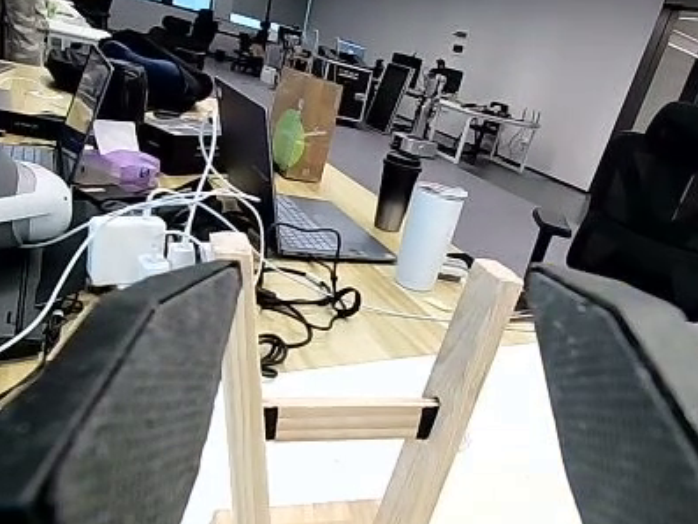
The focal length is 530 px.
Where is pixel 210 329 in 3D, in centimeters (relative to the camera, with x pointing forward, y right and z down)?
(9.0, -2.3, 1.1)

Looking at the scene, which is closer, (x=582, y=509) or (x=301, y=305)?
(x=582, y=509)

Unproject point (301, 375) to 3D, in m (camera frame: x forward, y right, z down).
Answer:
(0.598, -0.052, 0.126)

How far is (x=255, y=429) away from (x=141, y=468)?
209mm

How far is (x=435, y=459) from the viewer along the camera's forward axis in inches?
12.39

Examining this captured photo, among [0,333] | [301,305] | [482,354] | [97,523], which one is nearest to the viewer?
[97,523]

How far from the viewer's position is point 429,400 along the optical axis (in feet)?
1.015

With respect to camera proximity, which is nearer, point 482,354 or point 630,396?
point 630,396

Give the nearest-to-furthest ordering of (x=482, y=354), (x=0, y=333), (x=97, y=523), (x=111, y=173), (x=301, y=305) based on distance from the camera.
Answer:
(x=97, y=523) → (x=482, y=354) → (x=0, y=333) → (x=301, y=305) → (x=111, y=173)

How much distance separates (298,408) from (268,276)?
1.801ft

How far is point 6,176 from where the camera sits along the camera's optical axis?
24.43 inches

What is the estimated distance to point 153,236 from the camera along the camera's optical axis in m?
0.608

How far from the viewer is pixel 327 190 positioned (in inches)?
54.48

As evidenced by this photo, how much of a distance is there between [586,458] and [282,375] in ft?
1.761

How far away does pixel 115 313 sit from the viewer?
0.073 metres

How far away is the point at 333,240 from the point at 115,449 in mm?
963

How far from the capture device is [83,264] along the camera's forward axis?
0.643 meters

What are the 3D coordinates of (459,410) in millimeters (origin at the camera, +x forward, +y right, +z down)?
(301, 64, 85)

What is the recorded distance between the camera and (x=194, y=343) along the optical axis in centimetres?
8.4

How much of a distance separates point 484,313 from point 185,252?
0.423m

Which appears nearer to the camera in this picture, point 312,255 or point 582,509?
point 582,509

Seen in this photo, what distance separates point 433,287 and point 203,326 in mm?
813

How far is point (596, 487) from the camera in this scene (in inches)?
2.77
